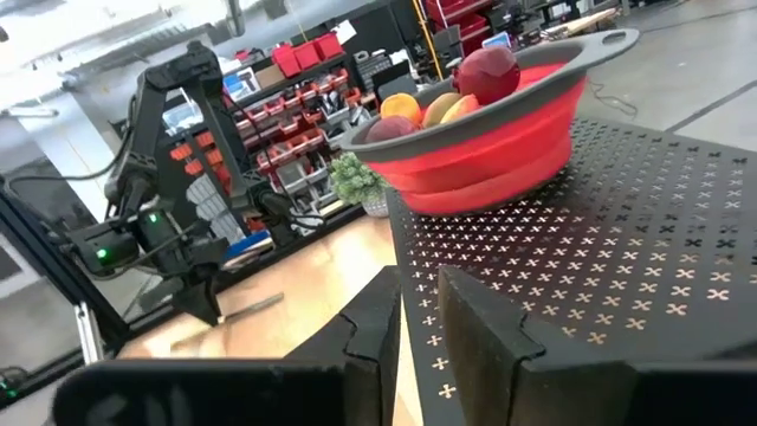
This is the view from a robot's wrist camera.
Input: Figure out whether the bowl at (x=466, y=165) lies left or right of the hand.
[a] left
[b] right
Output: [b] right
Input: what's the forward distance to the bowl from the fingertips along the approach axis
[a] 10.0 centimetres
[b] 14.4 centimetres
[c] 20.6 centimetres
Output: [b] 14.4 centimetres
